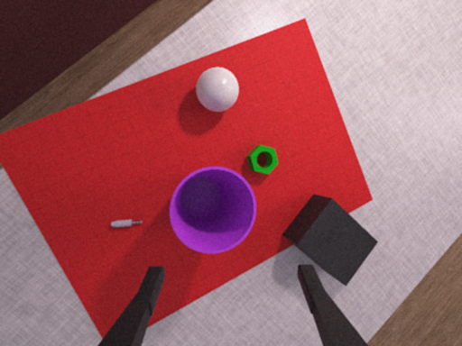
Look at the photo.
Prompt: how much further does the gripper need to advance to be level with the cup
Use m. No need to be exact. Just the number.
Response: 0.24

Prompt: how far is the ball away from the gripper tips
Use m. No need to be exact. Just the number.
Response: 0.25

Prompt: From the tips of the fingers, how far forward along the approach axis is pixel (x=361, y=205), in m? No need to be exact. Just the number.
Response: 0.30

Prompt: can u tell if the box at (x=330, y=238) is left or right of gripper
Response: right

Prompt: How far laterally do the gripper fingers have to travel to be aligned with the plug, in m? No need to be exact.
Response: left by 0.14

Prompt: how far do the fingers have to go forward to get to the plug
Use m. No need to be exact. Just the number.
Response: 0.20

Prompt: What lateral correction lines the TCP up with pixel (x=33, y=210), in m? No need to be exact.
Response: left by 0.25

